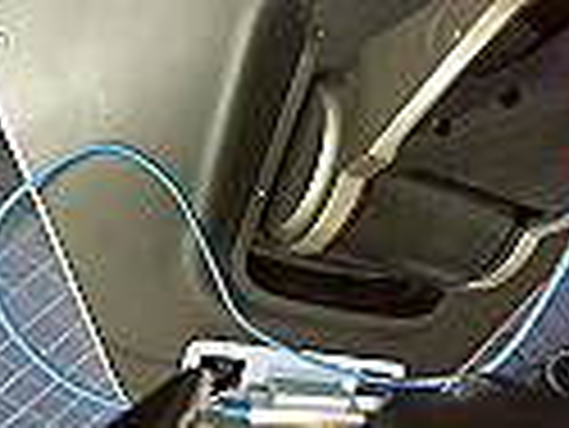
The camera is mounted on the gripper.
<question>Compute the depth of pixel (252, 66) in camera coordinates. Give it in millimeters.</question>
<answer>285</answer>
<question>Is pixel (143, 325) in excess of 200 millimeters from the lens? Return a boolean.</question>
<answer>True</answer>
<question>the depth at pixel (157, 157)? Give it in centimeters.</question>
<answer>28.1</answer>
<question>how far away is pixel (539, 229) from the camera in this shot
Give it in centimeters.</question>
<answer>28.1</answer>
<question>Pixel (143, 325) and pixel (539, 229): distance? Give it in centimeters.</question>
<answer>28.9</answer>
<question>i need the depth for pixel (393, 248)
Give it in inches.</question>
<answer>10.7</answer>
